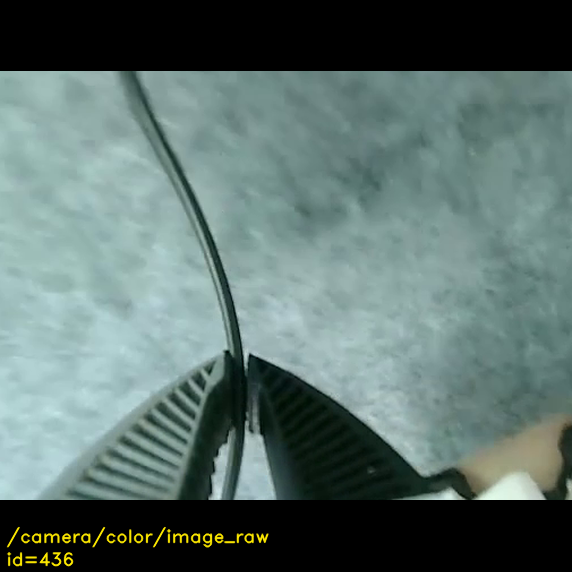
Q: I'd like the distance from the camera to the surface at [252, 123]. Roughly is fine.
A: 14 centimeters
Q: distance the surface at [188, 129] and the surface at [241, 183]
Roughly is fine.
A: 2 centimeters
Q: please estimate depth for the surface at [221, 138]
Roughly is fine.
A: 14 centimeters
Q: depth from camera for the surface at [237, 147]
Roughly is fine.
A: 15 centimeters
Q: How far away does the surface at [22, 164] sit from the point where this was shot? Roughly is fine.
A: 15 centimeters
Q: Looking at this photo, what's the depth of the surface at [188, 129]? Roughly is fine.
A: 14 centimeters
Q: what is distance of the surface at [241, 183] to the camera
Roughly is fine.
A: 15 centimeters
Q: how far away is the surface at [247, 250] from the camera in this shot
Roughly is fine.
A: 16 centimeters
